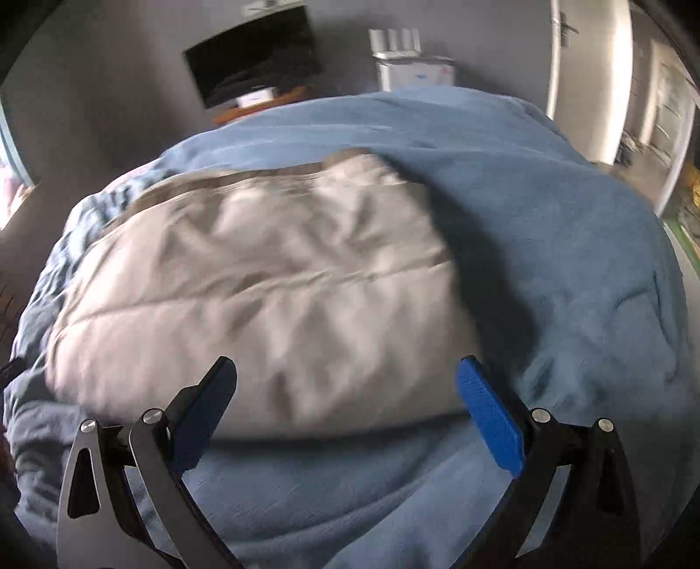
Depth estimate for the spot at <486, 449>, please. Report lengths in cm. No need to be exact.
Maybe 14 cm.

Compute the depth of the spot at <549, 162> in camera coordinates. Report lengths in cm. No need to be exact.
Somewhere near 24 cm.

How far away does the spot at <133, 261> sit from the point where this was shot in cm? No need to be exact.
Estimated at 21 cm.

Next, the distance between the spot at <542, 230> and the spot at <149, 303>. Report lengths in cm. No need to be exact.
Around 40 cm, point to point.

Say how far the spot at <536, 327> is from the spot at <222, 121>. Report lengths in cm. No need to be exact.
About 148 cm, straight-line.

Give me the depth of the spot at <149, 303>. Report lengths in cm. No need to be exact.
Its depth is about 19 cm.

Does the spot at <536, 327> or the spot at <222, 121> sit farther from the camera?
The more distant is the spot at <222, 121>.

